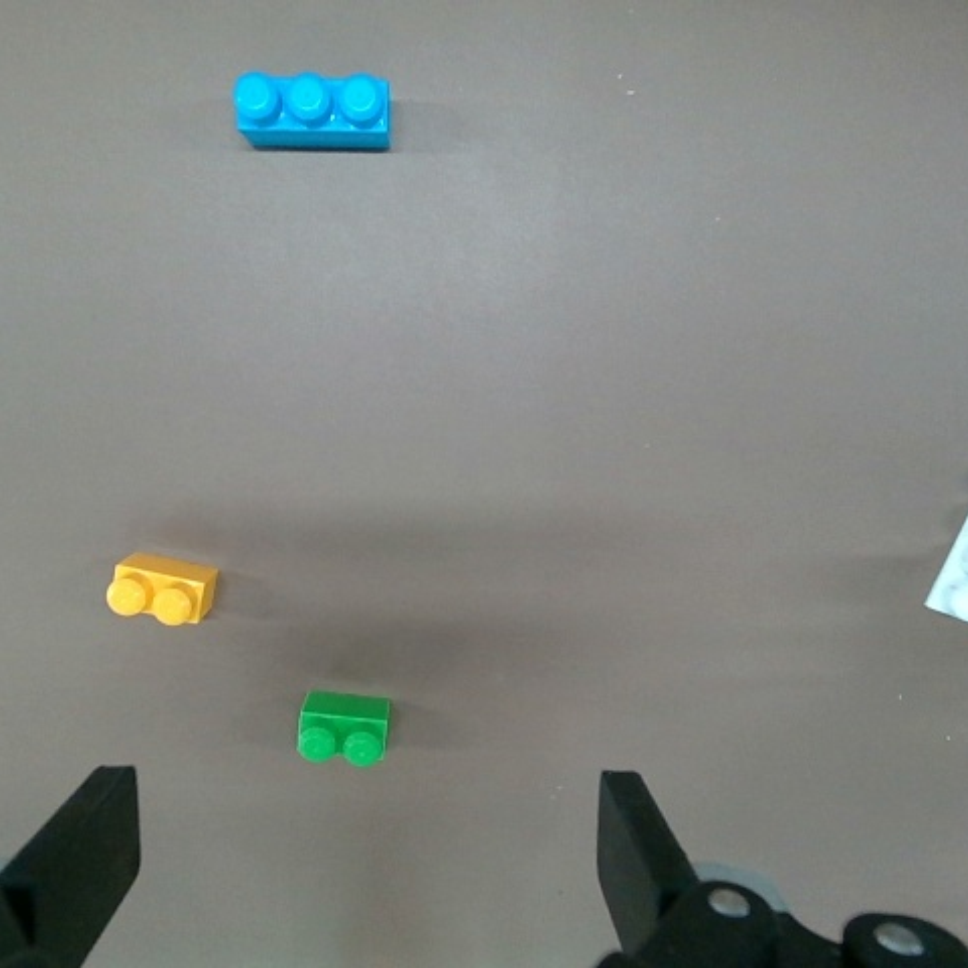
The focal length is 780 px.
If someone at the camera is told to take the leftmost of the two, which do they pick, the green two-stud brick near <345, 724> or the yellow block near <170, 589>?
the yellow block
If pixels are streamed from the bottom row upward, does the green two-stud brick near <345, 724> arrive before the blue three-stud brick near <309, 109>?
yes
If the gripper moved right, as seen from its wrist camera, would that carry it toward the yellow block near <170, 589>?
no
Trimming the picture strip by strip from its top, does the green two-stud brick near <345, 724> survive longer than the blue three-stud brick near <309, 109>?
yes
If the image were rotated by four quarter turns, would the blue three-stud brick near <309, 109> sit on the left or right?
left
